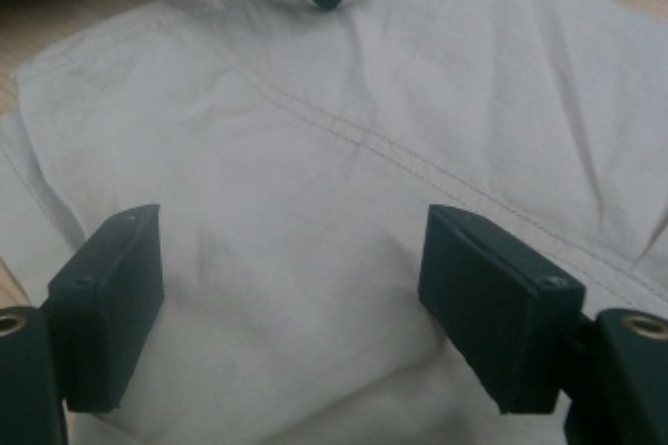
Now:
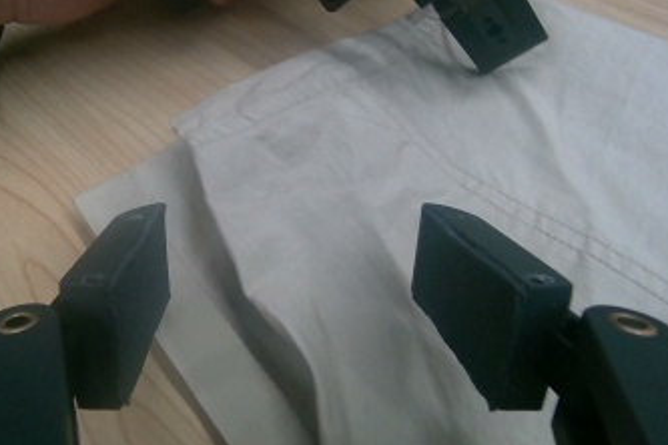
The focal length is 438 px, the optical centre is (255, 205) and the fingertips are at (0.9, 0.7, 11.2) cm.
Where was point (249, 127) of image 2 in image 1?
[68, 63]
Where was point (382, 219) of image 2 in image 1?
[183, 132]
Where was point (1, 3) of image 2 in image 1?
out of view
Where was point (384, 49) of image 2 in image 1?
out of view
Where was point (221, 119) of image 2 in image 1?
[47, 60]
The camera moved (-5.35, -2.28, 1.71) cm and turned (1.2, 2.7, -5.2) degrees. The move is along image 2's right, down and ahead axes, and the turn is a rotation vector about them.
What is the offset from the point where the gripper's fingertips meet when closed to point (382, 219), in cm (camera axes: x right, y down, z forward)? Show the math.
Same point in image 1: (183, 132)
Lens distortion: small
With the camera's turn undone = (183, 132) rotated by (-1.2, -2.7, 5.2) degrees = (168, 134)
Shift in x = 168 - 382 = -214 px
Pixels from centre = 168 - 255 = -87 px
Depth = (focal length × move right - pixels from centre × move ahead) / shift = (438 × (-5.35) - (-87) × 1.71) / (-214) = (-2343.3 - (-148.77)) / (-214) = -2194.53 / (-214) = 10.3 cm
Right of the camera = (x - centre x) × depth / focal length = (382 - 255) × 10.3 / 438 = 3.0 cm
Down from the camera = (y - centre y) × depth / focal length = (219 - 205) × 10.3 / 438 = 0.3 cm
From the fingertips = (right, down, depth) - fingertips = (3.0, 0.3, 10.3) - (0.9, 0.7, 11.2) = (2.1, -0.4, -0.9) cm
Between the fingers? maybe
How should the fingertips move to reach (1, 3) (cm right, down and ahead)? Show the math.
Same point in image 1: out of view, so can't triangulate
Depth by eye ≈ 13.9 cm
Right of the camera ≈ -8.2 cm
Down from the camera ≈ -6.5 cm
From the fingertips = (right, down, depth) - fingertips = (-8.2, -6.5, 13.9) - (0.9, 0.7, 11.2) = (-9.1, -7.2, 2.7) cm
Between the fingers? no
